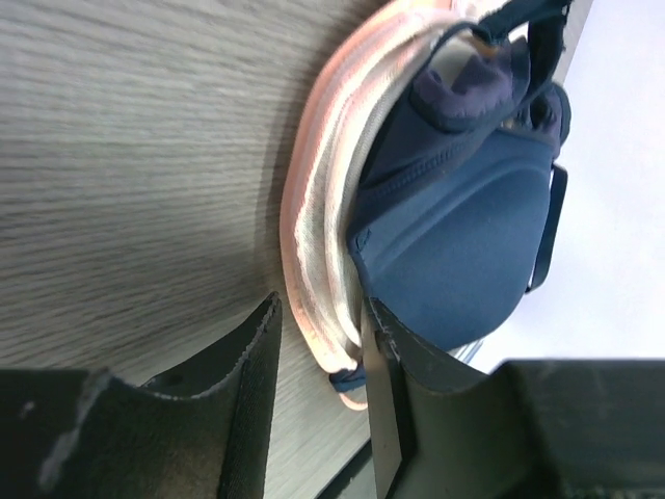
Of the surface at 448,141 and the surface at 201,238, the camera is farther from the surface at 448,141.
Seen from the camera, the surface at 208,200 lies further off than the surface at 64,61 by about four centimetres.
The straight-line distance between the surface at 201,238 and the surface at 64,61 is five centimetres.
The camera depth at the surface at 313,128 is thirteen centimetres.
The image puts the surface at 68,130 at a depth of eight centimetres.
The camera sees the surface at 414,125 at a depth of fourteen centimetres.
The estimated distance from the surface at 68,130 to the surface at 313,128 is seven centimetres.
